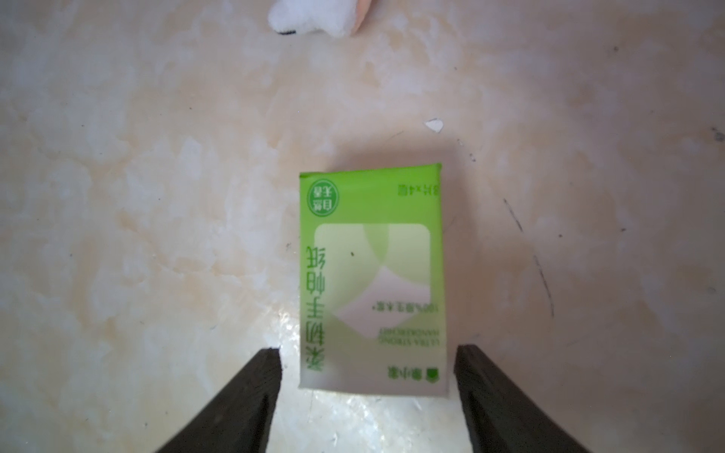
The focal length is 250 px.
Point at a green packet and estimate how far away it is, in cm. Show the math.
Pixel: (371, 236)
Endpoints: (300, 279), (443, 279)
Span in the image = 443 - 300 = 143 px
Physical span ≈ 4.9 cm
Distance from the camera = focal length * physical span / span in the image = 250 * 4.9 / 143 = 8.6 cm
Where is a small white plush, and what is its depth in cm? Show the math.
Pixel: (295, 16)
Endpoints: (268, 18), (363, 18)
Span in the image = 363 - 268 = 95 px
Physical span ≈ 4.1 cm
Distance from the camera = focal length * physical span / span in the image = 250 * 4.1 / 95 = 10.8 cm
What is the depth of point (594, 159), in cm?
9.8
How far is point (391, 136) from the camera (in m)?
0.113
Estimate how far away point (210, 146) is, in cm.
13.1
